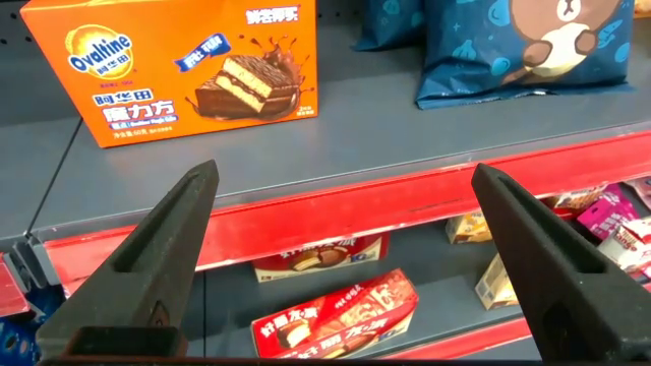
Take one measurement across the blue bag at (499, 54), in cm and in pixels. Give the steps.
Actual span ≈ 17.5 cm
Edges: (427, 54), (628, 54)
Span in pixels = 628 − 427 = 201 px
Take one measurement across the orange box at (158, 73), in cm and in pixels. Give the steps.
Actual span ≈ 18.1 cm
Edges: (56, 73), (316, 73)
Span in pixels = 316 − 56 = 260 px
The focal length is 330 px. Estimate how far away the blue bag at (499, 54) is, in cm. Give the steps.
Depth = focal length × actual span ÷ span in pixels = 330 × 17.5 ÷ 201 = 28.7 cm
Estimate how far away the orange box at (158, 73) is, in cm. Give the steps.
Depth = focal length × actual span ÷ span in pixels = 330 × 18.1 ÷ 260 = 23.0 cm
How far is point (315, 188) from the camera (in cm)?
23.7
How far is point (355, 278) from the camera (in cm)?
65.2
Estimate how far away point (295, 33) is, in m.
0.242
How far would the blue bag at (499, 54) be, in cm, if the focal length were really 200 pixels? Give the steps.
Depth = focal length × actual span ÷ span in pixels = 200 × 17.5 ÷ 201 = 17.4 cm
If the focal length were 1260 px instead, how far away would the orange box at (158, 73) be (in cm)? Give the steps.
Depth = focal length × actual span ÷ span in pixels = 1260 × 18.1 ÷ 260 = 87.7 cm
